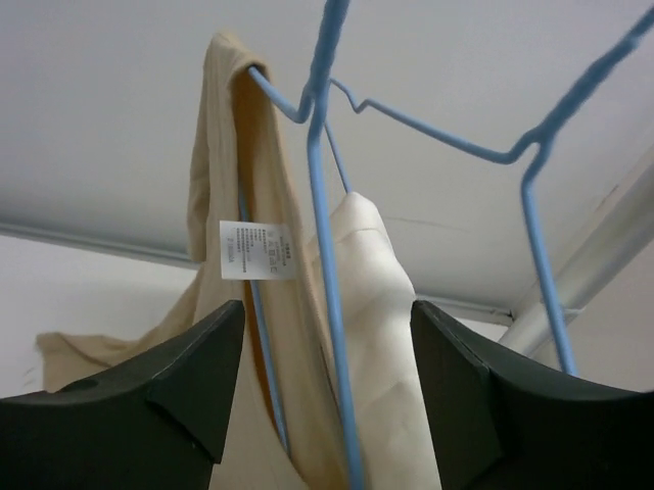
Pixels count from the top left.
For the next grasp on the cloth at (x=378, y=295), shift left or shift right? right
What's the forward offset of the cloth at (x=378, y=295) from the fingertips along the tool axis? 0.043 metres
